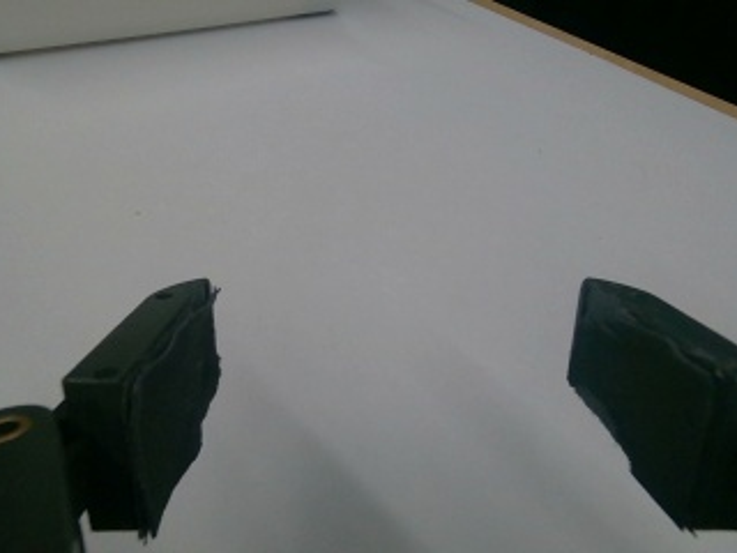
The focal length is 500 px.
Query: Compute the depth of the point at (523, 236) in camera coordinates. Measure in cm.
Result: Roughly 22.5 centimeters.
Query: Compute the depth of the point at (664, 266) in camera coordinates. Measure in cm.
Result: Roughly 22.7 centimeters.
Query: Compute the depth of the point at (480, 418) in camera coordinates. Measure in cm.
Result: Roughly 15.5 centimeters.
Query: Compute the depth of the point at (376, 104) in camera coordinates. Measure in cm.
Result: Roughly 29.1 centimeters.
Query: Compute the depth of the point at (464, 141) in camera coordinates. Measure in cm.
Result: Roughly 27.7 centimeters.
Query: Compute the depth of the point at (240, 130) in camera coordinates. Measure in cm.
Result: Roughly 24.8 centimeters.
